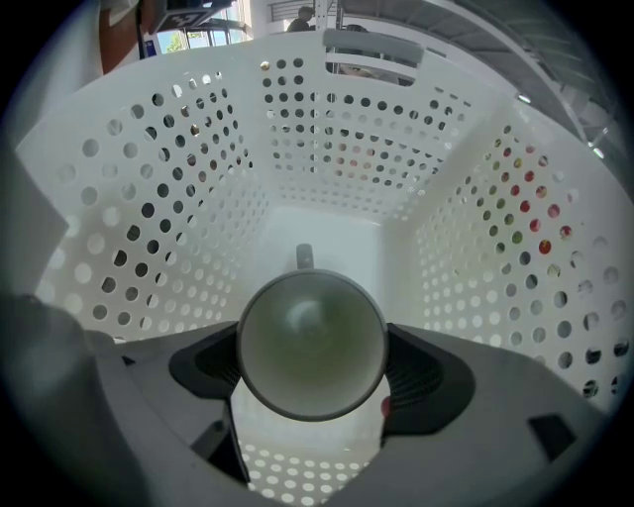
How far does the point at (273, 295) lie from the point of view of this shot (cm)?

It's roughly 7.9 cm from the lens.

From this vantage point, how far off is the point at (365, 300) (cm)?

7.7 cm or so.

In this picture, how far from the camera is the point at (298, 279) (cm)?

The camera is 8.1 cm from the point at (298, 279).

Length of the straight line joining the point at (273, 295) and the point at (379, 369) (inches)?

I get 2.7 in.

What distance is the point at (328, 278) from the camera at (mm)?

The camera is 81 mm from the point at (328, 278).

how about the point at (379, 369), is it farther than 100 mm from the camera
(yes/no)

No

